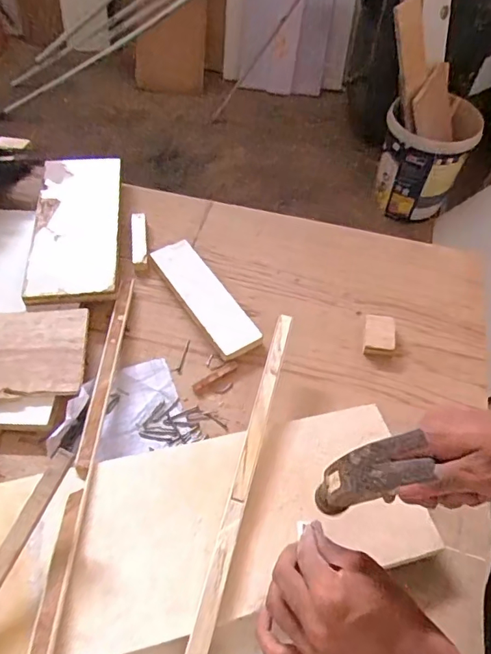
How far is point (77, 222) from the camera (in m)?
0.723
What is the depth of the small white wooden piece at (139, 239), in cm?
75.1
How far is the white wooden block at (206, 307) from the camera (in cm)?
69.3
